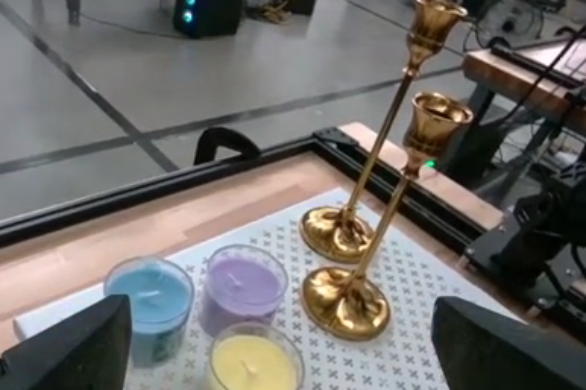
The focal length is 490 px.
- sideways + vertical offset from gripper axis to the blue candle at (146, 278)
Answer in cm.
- Left by 6.3cm / down by 6.5cm
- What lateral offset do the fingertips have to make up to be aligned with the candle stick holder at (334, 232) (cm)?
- Right by 7.0cm
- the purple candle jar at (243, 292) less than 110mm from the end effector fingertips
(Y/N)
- N
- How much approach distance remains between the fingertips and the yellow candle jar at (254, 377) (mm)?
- 115mm
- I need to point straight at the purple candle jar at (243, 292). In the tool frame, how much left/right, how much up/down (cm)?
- Left by 0.6cm / down by 7.8cm
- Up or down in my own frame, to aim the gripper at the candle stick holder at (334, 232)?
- Down
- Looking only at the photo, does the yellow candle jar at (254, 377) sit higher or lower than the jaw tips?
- Lower
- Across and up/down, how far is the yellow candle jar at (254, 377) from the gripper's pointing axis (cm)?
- Left by 0.1cm / down by 9.7cm
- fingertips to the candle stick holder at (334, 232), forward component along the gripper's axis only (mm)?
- 288mm
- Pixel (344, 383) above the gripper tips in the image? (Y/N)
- N
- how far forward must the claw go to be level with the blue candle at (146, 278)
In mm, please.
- 166mm
